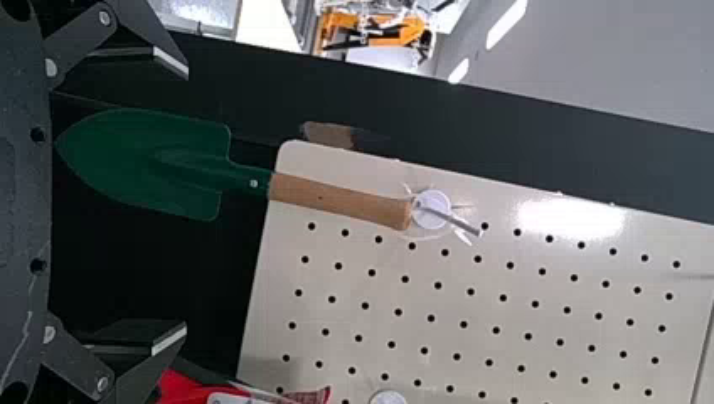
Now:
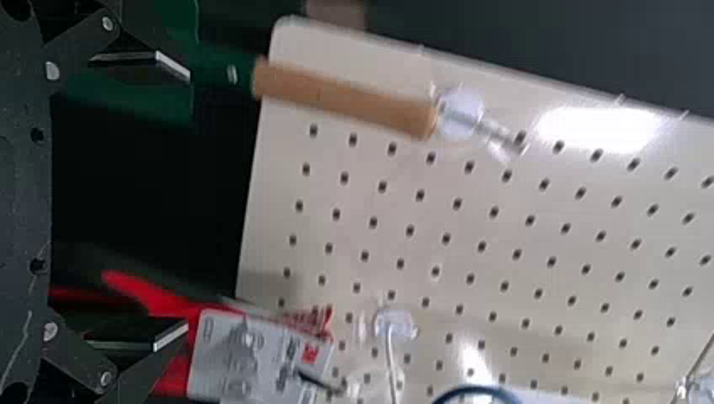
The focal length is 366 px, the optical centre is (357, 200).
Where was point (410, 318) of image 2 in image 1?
[403, 401]
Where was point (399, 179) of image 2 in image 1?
[386, 265]
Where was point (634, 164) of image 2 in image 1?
[581, 244]
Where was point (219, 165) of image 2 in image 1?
[228, 259]
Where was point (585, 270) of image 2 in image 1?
[559, 343]
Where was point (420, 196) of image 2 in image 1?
[405, 280]
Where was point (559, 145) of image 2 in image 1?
[517, 232]
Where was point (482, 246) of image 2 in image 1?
[464, 324]
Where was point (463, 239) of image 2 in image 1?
[447, 318]
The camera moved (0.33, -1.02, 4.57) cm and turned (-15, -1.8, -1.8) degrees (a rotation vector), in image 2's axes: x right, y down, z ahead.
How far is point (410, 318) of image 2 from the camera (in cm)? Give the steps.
Match in image 1: (403, 401)
Lens distortion: small
Corrected for the turn = (403, 401) rotated by (15, 1.8, 1.8) degrees = (405, 292)
Disparity in y = 292 − 318 = -26 px
Pixels from centre = 292 − 200 = 92 px
Depth = (focal length × move down − pixels from centre × move ahead) / disparity = (366 × (-1.02) − 92 × 4.57) / (-26) = (-373.32 − 420.44) / (-26) = -793.76 / (-26) = 30.5 cm
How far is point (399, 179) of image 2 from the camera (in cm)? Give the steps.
Match in image 1: (386, 265)
Lens distortion: small
Corrected for the turn = (386, 265) rotated by (15, 1.8, 1.8) degrees = (397, 170)
Disparity in y = 170 − 179 = -9 px, too small to triangulate
Estimated depth ≈ 27.3 cm
